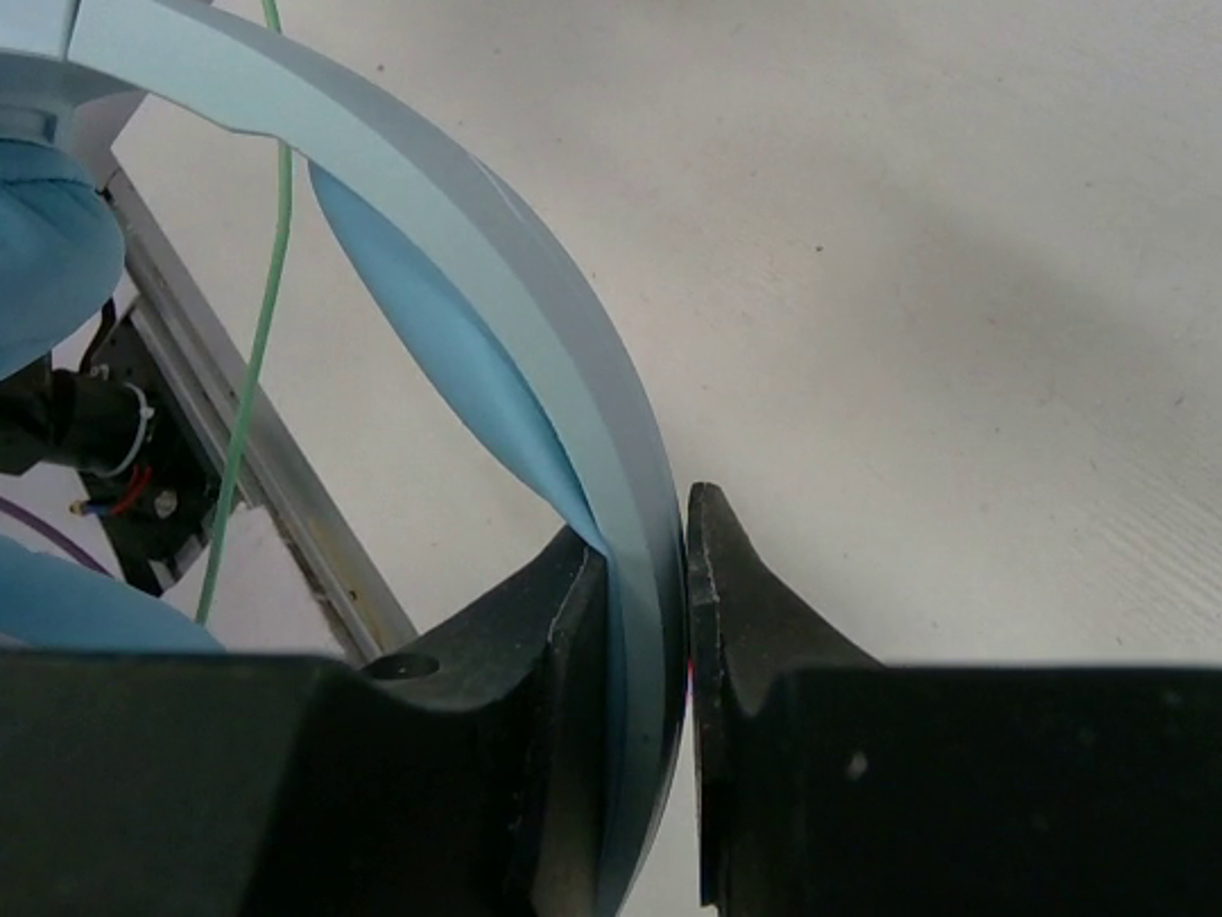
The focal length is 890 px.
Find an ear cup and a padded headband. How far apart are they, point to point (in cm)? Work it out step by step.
Ear cup: pixel (46, 234), depth ≈ 12.1 cm
Padded headband: pixel (487, 302), depth ≈ 10.0 cm
Difference across the image ≈ 6.7 cm
Depth difference = 12.1 − 10.0 = 2.1 cm
Distance = √(difference across the image² + depth difference²) = √(6.7² + 2.1²) = 7.0 cm
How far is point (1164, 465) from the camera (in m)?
0.32
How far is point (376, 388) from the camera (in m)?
0.52
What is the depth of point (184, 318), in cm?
63.6
